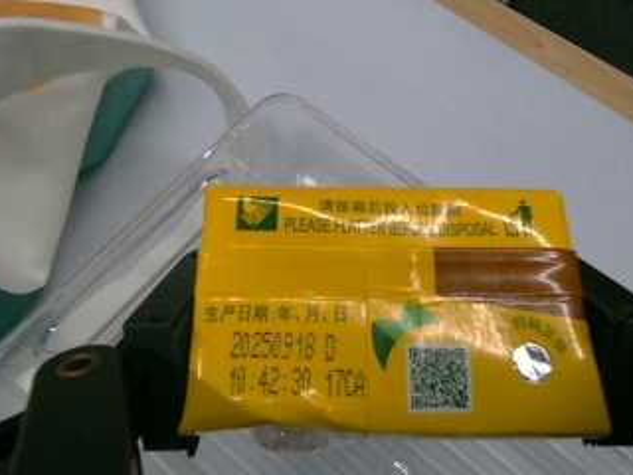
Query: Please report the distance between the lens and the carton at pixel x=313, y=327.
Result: 2.8 in
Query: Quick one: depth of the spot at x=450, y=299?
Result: 2.8 in
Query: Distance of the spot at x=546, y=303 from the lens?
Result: 2.8 in
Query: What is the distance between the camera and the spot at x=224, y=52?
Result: 10.4 in
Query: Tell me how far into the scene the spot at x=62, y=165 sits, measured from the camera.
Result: 7.6 in
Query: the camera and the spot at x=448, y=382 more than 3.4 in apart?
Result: no
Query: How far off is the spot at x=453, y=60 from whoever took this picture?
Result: 10.7 in
